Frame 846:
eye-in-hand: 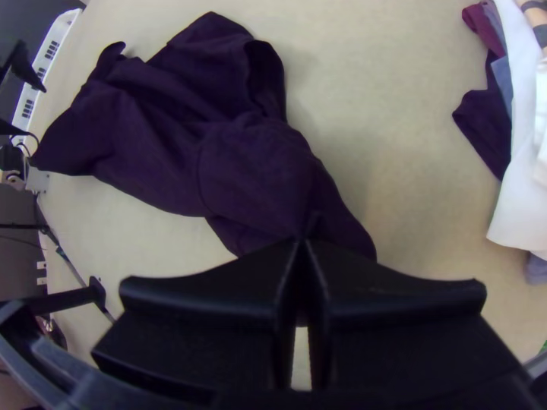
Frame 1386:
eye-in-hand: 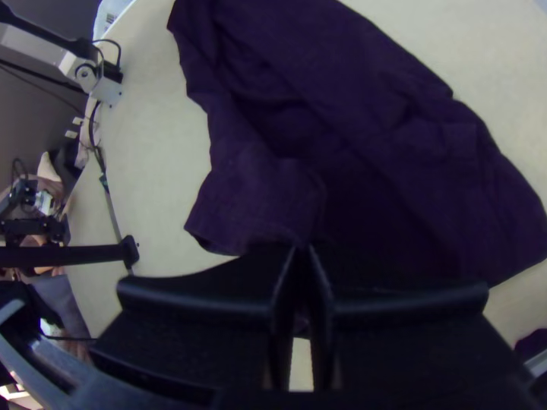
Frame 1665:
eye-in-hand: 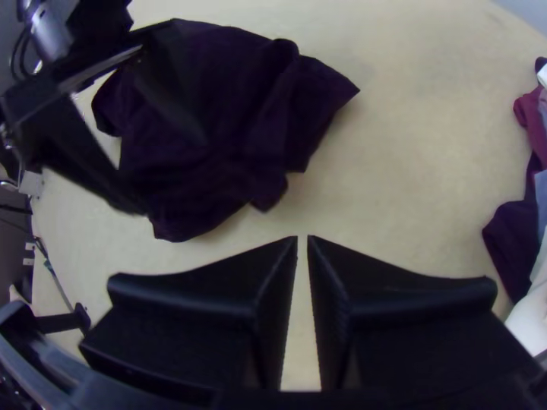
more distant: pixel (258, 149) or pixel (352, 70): Pixel (352, 70).
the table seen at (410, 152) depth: 0.206 m.
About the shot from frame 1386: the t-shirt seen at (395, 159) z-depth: 0.216 m.
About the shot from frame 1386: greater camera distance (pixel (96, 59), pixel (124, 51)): Pixel (124, 51).
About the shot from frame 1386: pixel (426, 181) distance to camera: 0.205 m.
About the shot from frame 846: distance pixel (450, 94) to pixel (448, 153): 0.063 m.
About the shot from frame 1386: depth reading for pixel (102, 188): 0.446 m.
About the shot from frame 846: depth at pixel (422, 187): 0.210 m.
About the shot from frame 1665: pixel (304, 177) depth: 0.234 m.
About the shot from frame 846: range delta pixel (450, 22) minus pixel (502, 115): 0.029 m.
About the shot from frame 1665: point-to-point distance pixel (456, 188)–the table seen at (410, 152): 0.055 m.
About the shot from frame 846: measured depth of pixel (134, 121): 0.256 m.
